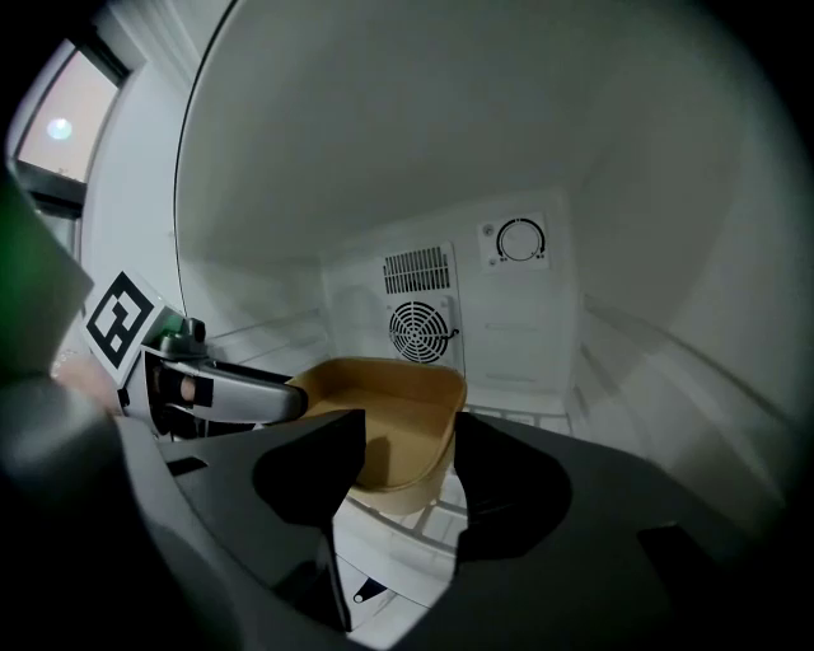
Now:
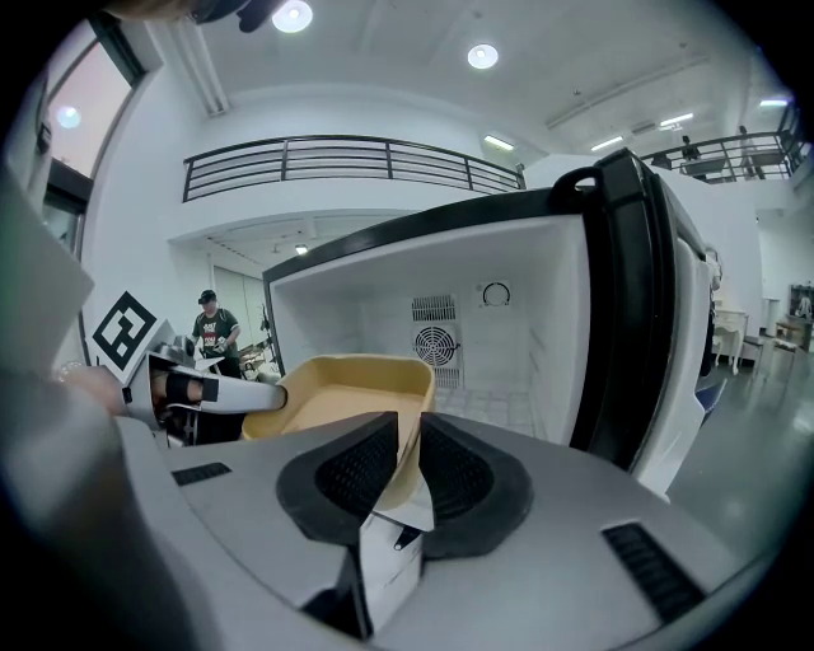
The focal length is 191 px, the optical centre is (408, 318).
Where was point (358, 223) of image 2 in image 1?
hidden
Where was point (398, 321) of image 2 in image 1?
[366, 295]
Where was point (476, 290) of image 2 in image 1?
[484, 235]
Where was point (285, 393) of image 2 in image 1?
moved
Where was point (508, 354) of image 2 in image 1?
[539, 347]
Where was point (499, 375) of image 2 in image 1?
[522, 383]
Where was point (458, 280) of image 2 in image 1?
[452, 220]
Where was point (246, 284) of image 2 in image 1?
hidden
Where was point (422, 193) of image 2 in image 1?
hidden
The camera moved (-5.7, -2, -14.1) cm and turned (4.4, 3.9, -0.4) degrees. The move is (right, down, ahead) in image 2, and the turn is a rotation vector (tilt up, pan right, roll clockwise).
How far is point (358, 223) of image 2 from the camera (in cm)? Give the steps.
Same point in image 1: hidden, so can't triangulate
Depth by eye ≈ 311.6 cm
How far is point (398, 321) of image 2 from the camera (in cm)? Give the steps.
Same point in image 1: (366, 295)
Lens distortion: small
With the camera's turn undone = (366, 295) rotated by (-4.4, -3.9, 0.4) degrees = (353, 309)
Disparity in x = 353 − 398 = -45 px
Pixels from centre = 353 − 408 = -55 px
Depth = (focal length × move right − pixels from centre × move ahead) / disparity = (191 × (-5.7) − (-55) × (-14.1)) / (-45) = (-1088.7 − 775.5) / (-45) = -1864.2 / (-45) = 41.4 cm
